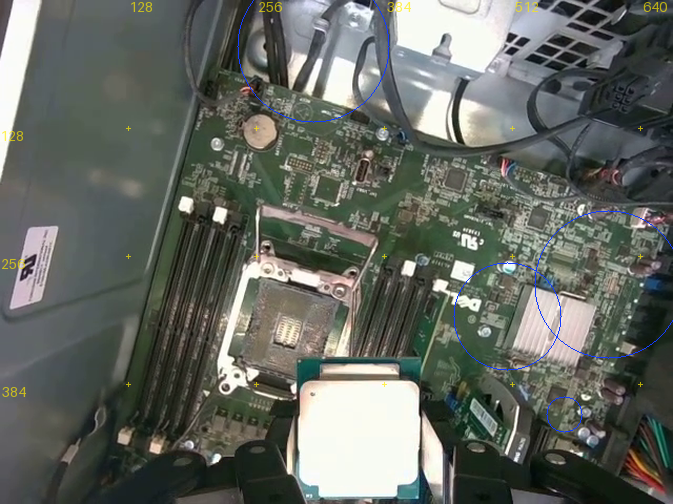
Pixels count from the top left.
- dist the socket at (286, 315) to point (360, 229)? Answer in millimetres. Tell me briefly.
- About 72 mm, straight-line.
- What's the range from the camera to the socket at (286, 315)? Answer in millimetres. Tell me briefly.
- 263 mm from the camera.
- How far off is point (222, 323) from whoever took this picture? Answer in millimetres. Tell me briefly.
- It's roughly 264 mm from the lens.
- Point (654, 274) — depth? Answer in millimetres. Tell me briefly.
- Close to 266 mm.
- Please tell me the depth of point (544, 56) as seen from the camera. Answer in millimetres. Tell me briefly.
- About 249 mm.
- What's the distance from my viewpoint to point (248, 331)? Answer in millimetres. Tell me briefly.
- 263 mm from the camera.
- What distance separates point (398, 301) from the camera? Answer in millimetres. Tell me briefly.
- It's roughly 263 mm from the lens.
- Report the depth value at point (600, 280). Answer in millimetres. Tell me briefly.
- About 269 mm.
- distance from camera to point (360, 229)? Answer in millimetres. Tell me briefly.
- Its depth is about 262 mm.
